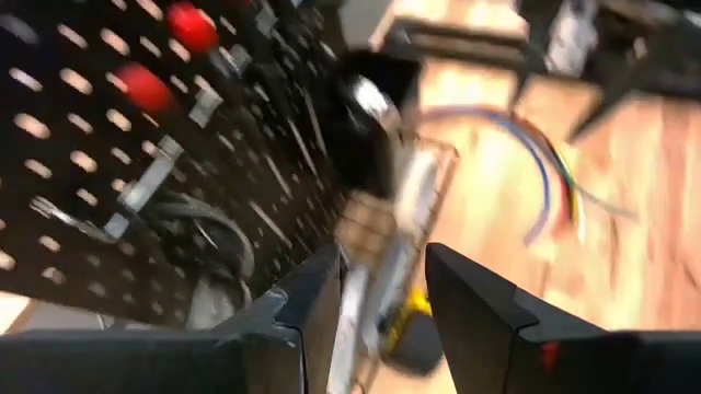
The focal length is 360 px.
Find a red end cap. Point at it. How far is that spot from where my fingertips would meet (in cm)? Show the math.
Where the fingertips would meet: pixel (386, 262), depth ≈ 11.0 cm
Red end cap: pixel (147, 89), depth ≈ 17.4 cm
Forward = object depth − fingertip depth = 17.4 − 11.0 = 6.4 cm
Right of the fingertips ≈ -11.2 cm
Down from the fingertips ≈ -7.4 cm
Distance = √(forward² + right² + down²) = √(6.4² + (-11.2)² + (-7.4)²) = 14.9 cm
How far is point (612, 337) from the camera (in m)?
0.04
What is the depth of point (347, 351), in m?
0.39
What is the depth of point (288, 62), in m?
0.25
